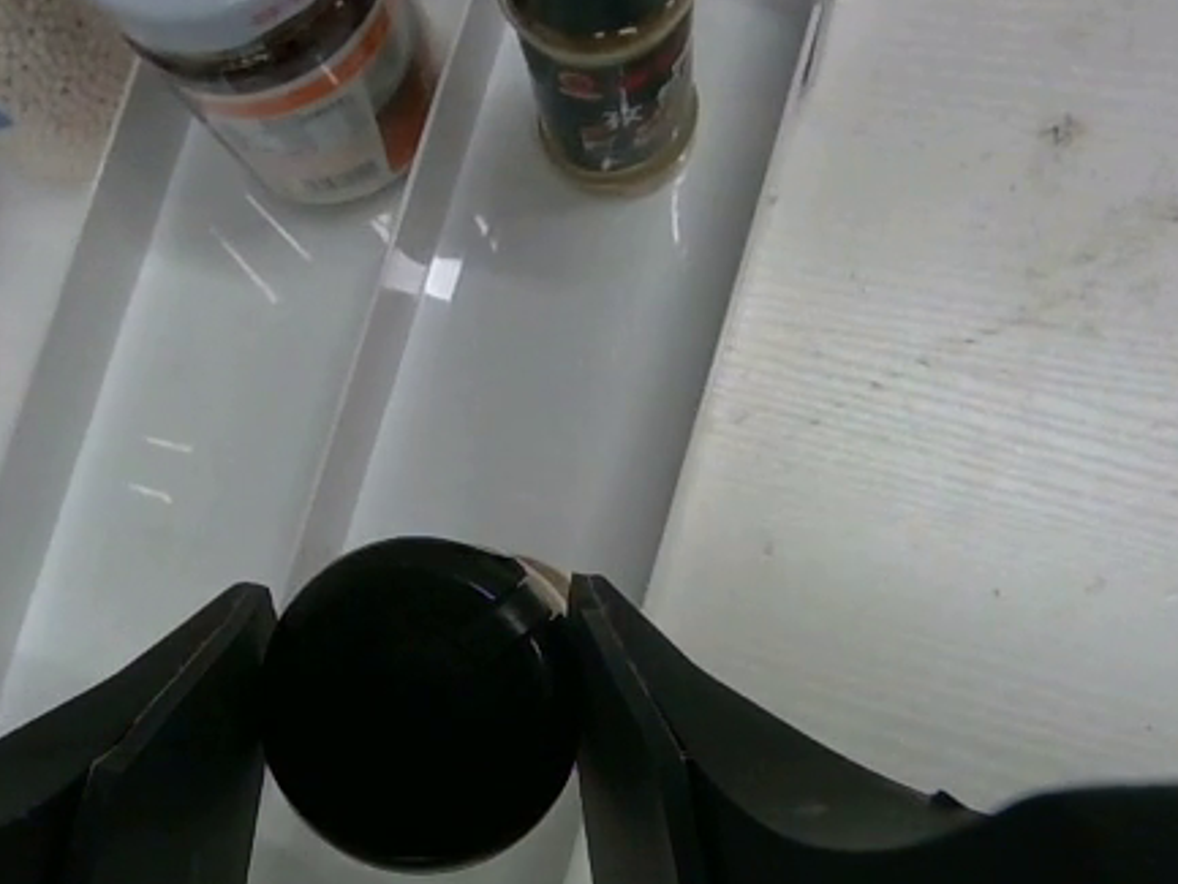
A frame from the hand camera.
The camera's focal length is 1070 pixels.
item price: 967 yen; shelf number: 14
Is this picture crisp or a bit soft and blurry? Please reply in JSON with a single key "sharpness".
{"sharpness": "a bit soft and blurry"}
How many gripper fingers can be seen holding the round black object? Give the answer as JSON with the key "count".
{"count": 2}
I'm about to grab the black-capped bottle at (412, 716). How wide is it?
3.8 centimeters.
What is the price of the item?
The item's price is 967 yen.
Camera-to-thing at (507, 322) range?
27.6 centimeters.
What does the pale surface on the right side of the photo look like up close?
It has fine, wavy lines like wood grain, with some dark smudges and specks.
